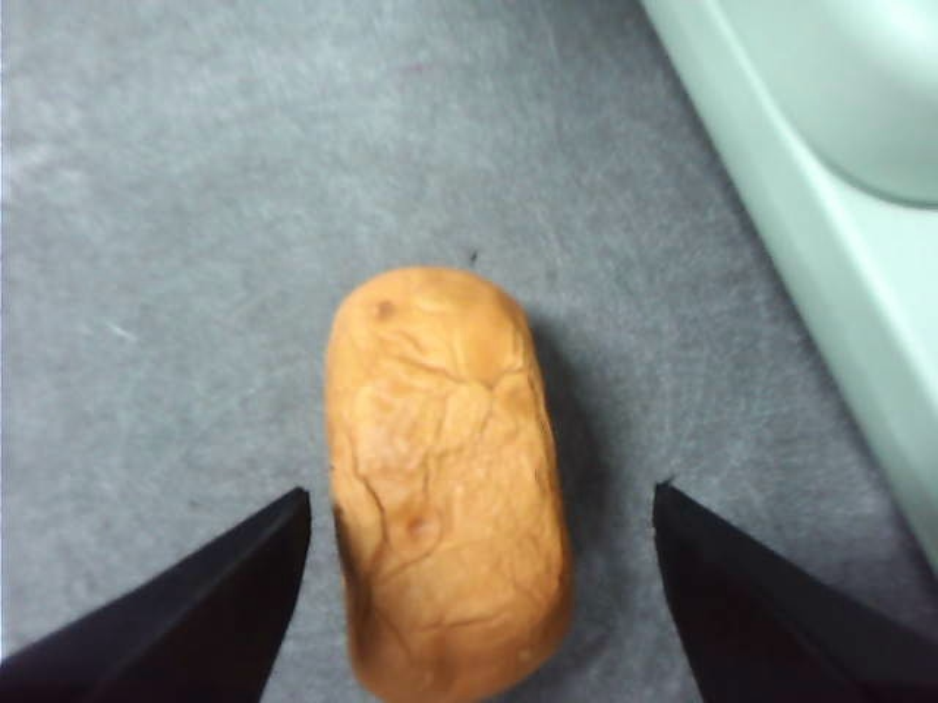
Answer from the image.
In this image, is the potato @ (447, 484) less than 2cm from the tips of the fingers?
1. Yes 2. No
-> 1.
